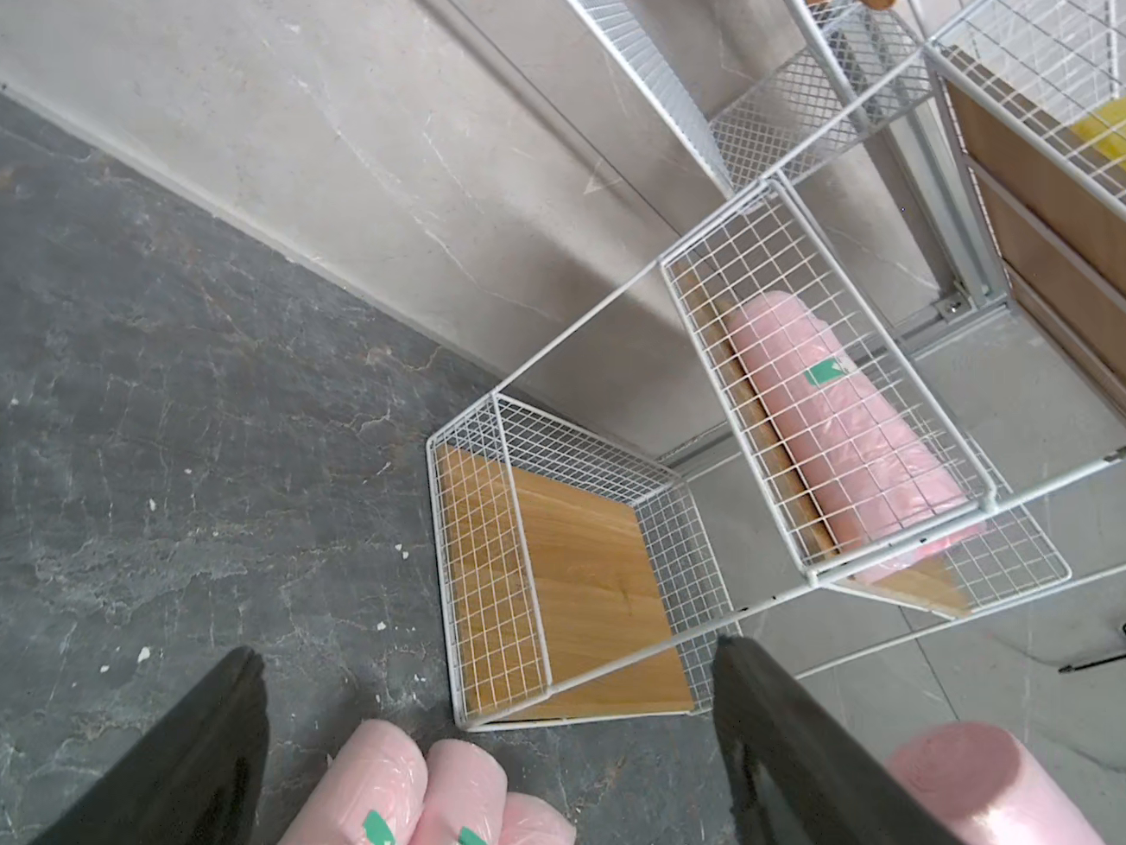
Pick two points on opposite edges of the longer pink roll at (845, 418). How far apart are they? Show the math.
True size ≈ 12.8 cm
Endpoints: (777, 291), (904, 527)
Size in pixels = √((904 - 777)² + (527 - 291)²) = 268 px
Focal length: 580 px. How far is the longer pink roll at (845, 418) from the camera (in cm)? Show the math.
Distance from the camera = focal length × true size / size in pixels = 580 × 12.8 / 268 = 27.7 cm
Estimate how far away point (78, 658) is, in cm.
25.0
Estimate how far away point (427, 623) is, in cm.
39.3
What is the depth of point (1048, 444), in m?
0.584
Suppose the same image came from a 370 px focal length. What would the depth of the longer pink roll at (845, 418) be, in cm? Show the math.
Distance from the camera = focal length × true size / size in pixels = 370 × 12.8 / 268 = 17.7 cm
